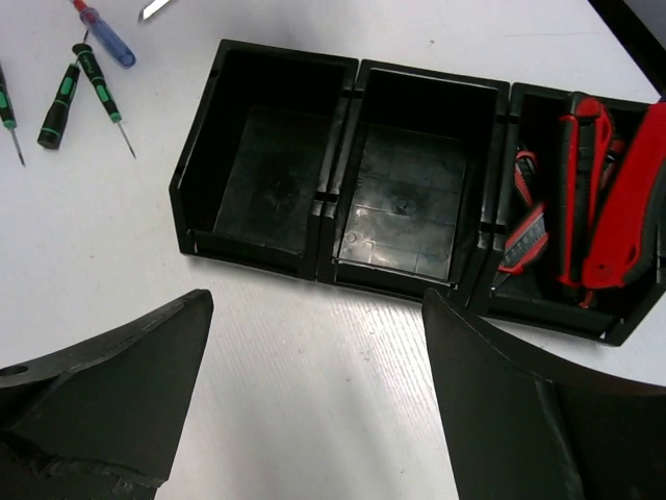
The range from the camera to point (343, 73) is 13.2 inches.
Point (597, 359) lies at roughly 13.2 inches from the camera.
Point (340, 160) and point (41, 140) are 12.4 inches apart.
